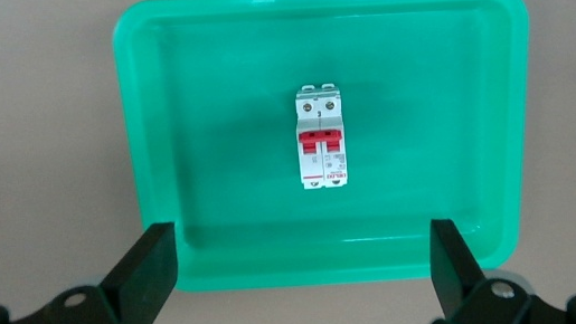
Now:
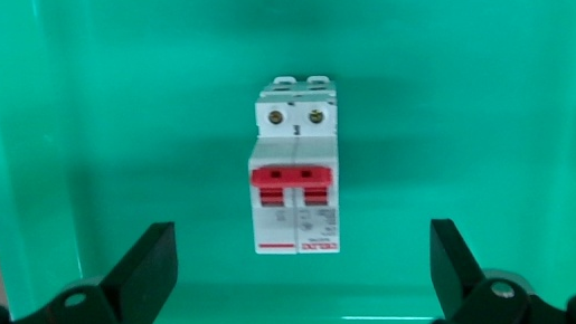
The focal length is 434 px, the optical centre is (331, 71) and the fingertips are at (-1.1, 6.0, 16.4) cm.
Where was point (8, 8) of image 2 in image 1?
[143, 55]
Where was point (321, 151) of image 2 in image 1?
[334, 124]
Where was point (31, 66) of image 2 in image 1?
[155, 88]
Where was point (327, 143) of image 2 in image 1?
[336, 120]
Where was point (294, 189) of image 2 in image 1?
[321, 143]
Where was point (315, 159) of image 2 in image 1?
[332, 126]
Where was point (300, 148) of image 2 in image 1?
[322, 123]
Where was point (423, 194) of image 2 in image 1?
[396, 152]
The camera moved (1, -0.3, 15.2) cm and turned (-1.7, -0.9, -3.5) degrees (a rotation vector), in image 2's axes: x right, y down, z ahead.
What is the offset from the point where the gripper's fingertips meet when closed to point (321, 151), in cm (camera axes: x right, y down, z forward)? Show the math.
Same point in image 1: (334, 124)
Lens distortion: small
With the camera's turn undone = (334, 124) rotated by (1.7, 0.9, 3.5) degrees = (338, 111)
Disparity in y = 111 - 151 = -40 px
Pixels from centre = 111 - 71 = 40 px
Depth = (focal length · move down - pixels from centre · move ahead) / disparity = (434 · (-0.3) - 40 · 15.2) / (-40) = (-130.2 - 608) / (-40) = -738.2 / (-40) = 18.5 cm
Right of the camera = (x - centre x) · depth / focal length = (321 - 331) · 18.5 / 434 = -0.4 cm
Down from the camera = (y - centre y) · depth / focal length = (151 - 71) · 18.5 / 434 = 3.4 cm
Offset = (right, down, depth) - fingertips = (-0.4, 3.4, 18.5) - (-1.1, 6.0, 16.4) = (0.7, -2.6, 2.1) cm
Between the fingers? no
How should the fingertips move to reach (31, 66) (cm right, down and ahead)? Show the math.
Same point in image 1: (155, 88)
Lens distortion: small
With the camera's turn undone = (155, 88) rotated by (1.7, 0.9, 3.5) degrees = (163, 65)
Disparity in x = 163 - 31 = 132 px
Pixels from centre = 163 - 331 = -168 px
Depth = (focal length · move right - pixels from centre · move ahead) / disparity = (434 · 1 - (-168) · 15.2) / 132 = (434 - (-2553.6)) / 132 = 2987.6 / 132 = 22.6 cm
Right of the camera ≈ -15.8 cm
Down from the camera ≈ -0.2 cm
Offset = (right, down, depth) - fingertips = (-15.8, -0.2, 22.6) - (-1.1, 6.0, 16.4) = (-14.7, -6.2, 6.2) cm
Between the fingers? no
